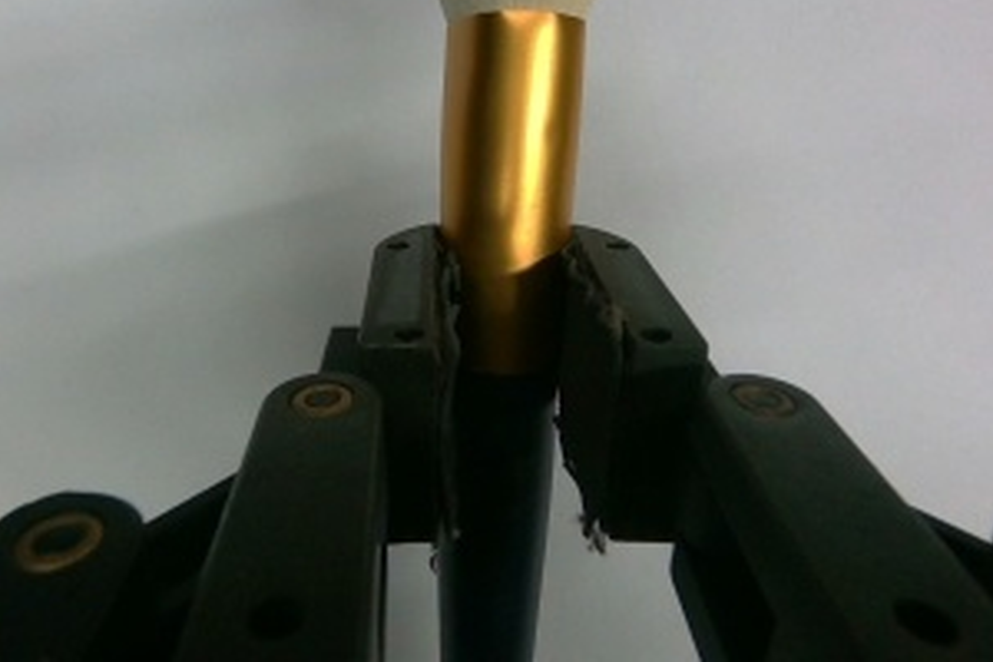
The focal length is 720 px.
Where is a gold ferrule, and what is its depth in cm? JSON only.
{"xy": [514, 67], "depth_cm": 7.7}
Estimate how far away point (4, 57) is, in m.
0.160
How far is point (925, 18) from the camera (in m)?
0.164
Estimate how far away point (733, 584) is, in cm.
6.7
